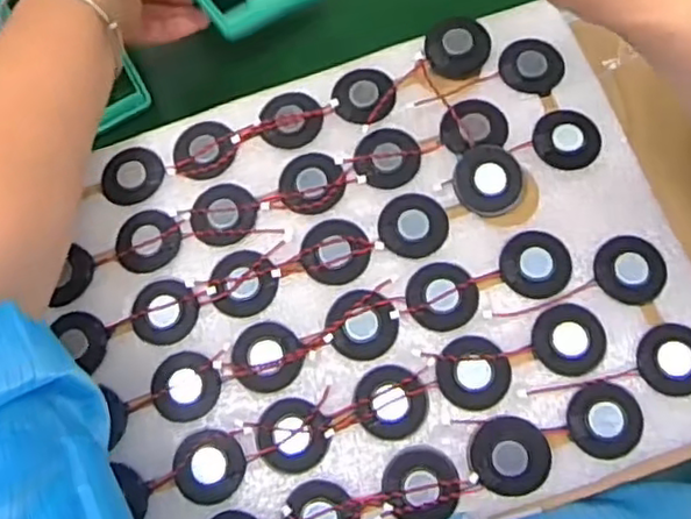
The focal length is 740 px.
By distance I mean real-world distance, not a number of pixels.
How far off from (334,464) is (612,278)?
0.16 meters

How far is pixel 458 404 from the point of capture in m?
0.34

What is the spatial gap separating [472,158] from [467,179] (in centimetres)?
1.1

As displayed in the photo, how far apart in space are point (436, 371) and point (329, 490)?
7.4 cm

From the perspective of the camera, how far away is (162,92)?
1.795 feet

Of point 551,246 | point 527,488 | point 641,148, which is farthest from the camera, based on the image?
point 641,148

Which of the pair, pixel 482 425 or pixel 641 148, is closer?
pixel 482 425

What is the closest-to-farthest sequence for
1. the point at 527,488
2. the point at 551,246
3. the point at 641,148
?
the point at 527,488 → the point at 551,246 → the point at 641,148

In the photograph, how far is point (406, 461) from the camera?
1.117 feet

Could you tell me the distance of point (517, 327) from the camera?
35.4 centimetres

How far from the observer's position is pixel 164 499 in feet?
1.13

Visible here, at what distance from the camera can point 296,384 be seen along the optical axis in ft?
1.16

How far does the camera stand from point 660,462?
0.34 meters

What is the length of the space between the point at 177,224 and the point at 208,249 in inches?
0.90

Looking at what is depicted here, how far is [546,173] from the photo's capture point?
0.38 metres

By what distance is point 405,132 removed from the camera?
1.283 ft

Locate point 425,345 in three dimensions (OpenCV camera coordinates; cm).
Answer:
(3.8, 4.1, 35.4)

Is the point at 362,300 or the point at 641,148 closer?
the point at 362,300

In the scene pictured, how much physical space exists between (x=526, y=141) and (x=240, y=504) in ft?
0.75

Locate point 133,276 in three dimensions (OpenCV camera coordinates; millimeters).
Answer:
(-109, 9, 380)

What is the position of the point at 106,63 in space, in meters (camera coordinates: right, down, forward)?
(-0.127, -0.104, 0.394)

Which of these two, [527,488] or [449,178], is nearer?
[527,488]

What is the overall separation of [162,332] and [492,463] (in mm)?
170
